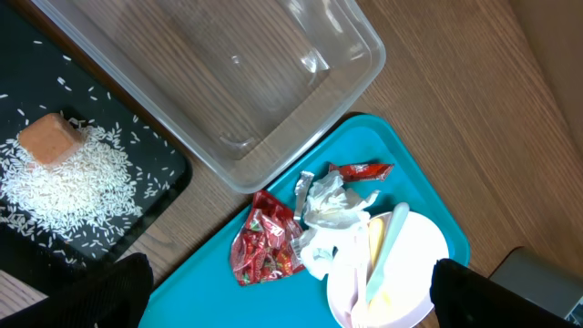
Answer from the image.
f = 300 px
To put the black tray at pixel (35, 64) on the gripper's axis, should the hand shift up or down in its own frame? up
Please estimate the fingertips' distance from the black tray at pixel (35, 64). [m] 0.327 m
